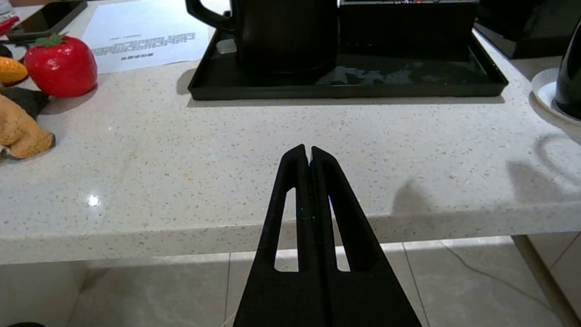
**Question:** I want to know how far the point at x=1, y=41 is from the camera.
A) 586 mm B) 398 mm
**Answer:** A) 586 mm

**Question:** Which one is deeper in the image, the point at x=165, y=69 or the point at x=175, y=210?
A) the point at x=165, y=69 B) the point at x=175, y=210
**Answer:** A) the point at x=165, y=69

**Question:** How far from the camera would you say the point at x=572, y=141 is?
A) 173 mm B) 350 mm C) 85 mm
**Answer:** B) 350 mm

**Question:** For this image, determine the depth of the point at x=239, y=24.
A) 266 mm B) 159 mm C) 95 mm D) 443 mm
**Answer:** D) 443 mm

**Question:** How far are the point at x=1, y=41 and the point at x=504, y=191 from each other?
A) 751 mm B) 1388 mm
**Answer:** A) 751 mm

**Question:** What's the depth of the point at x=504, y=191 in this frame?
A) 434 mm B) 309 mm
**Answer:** B) 309 mm

